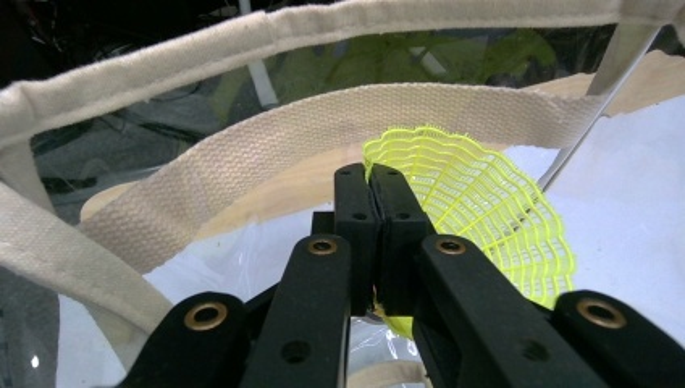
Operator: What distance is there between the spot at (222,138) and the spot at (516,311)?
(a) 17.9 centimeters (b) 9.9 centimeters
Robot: (b) 9.9 centimeters
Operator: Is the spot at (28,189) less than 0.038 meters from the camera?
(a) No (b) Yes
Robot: (a) No
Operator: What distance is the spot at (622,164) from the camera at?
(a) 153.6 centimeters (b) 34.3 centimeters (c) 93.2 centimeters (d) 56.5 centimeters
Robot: (b) 34.3 centimeters
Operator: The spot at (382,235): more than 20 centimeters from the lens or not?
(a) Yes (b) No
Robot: (b) No
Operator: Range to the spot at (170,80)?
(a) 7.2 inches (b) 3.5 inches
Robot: (b) 3.5 inches
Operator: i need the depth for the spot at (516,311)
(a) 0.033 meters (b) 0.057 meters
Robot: (b) 0.057 meters
